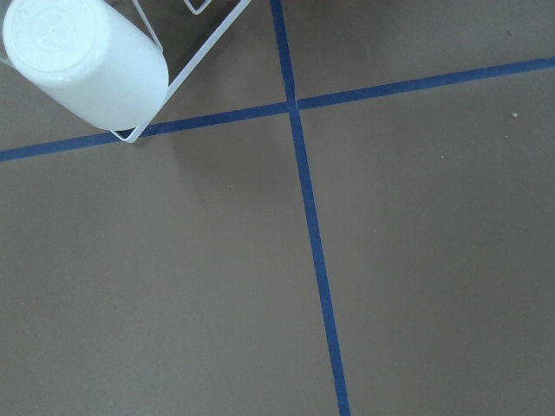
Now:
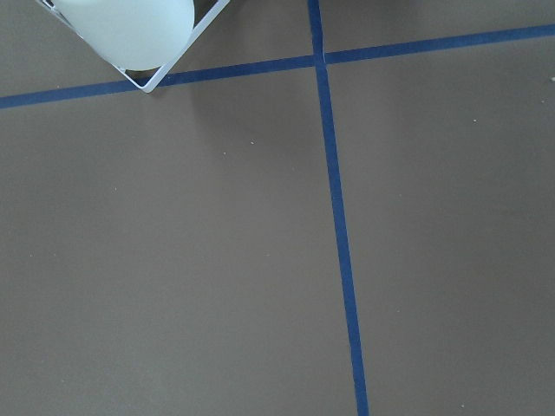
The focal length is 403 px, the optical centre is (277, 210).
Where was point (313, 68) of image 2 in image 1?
[287, 114]
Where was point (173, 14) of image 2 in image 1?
[147, 82]
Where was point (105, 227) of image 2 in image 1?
[93, 273]
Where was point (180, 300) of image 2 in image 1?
[168, 341]
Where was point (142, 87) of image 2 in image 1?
[125, 139]
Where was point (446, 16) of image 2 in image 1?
[409, 60]
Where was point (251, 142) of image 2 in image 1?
[231, 186]
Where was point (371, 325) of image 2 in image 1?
[354, 357]
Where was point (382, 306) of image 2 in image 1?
[364, 338]
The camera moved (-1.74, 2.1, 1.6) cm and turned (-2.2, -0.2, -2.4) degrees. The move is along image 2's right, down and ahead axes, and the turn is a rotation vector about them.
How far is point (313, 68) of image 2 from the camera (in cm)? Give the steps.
Same point in image 1: (287, 114)
Lens distortion: small
Without the rotation = (287, 114) rotated by (2.2, 0.2, 2.4) degrees = (293, 98)
Shift in y = 98 − 68 = 30 px
Pixels from centre = 98 − 210 = -112 px
Depth = (focal length × move down − pixels from centre × move ahead) / shift = (403 × 2.1 − (-112) × 1.6) / 30 = (846.3 − (-179.2)) / 30 = 1025.5 / 30 = 34.2 cm
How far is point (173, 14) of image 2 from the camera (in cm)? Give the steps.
Same point in image 1: (147, 82)
Lens distortion: small
Without the rotation = (147, 82) rotated by (2.2, 0.2, 2.4) degrees = (153, 59)
Shift in y = 59 − 14 = 45 px
Pixels from centre = 59 − 210 = -151 px
Depth = (focal length × move down − pixels from centre × move ahead) / shift = (403 × 2.1 − (-151) × 1.6) / 45 = (846.3 − (-241.6)) / 45 = 1087.9 / 45 = 24.2 cm
